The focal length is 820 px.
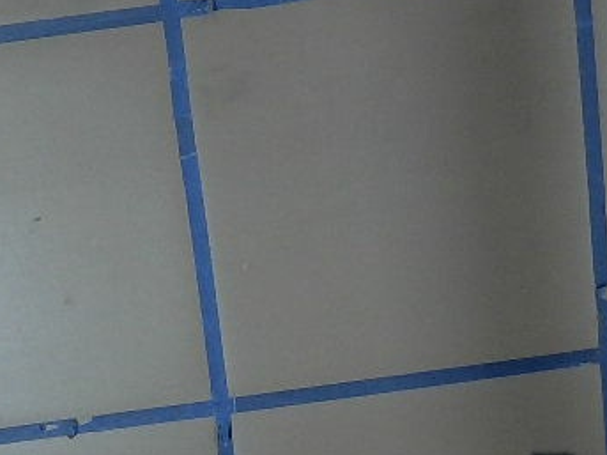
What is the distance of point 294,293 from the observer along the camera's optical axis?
0.504 meters

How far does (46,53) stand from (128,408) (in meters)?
0.220

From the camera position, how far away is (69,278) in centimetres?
48.5

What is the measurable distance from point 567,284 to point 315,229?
0.157 meters

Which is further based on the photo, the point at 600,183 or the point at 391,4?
the point at 600,183

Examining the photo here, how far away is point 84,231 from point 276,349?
5.42 inches

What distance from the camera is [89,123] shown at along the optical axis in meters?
0.469

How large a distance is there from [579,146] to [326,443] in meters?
0.237

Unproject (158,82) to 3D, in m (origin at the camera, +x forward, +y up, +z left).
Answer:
(0.469, 0.084, 0.084)

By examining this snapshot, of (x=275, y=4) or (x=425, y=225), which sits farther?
(x=425, y=225)

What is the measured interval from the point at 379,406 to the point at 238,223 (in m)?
0.145

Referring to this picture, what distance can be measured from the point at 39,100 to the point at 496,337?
0.310m

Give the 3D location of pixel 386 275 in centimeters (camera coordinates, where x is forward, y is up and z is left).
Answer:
(50.9, -2.9, -5.0)

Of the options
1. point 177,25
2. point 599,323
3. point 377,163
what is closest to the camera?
point 177,25

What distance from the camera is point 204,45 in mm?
468

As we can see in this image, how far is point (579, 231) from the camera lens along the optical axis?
1.698 feet

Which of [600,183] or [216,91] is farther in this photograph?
[600,183]

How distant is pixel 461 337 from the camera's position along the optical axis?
1.713ft

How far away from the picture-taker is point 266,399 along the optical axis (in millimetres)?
515

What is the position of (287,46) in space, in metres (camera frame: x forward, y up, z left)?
(0.474, 0.105, 0.009)

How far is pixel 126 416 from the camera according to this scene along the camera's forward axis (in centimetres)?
50.6

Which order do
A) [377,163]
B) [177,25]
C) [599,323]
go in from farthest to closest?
[599,323], [377,163], [177,25]

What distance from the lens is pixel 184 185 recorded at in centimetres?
48.3
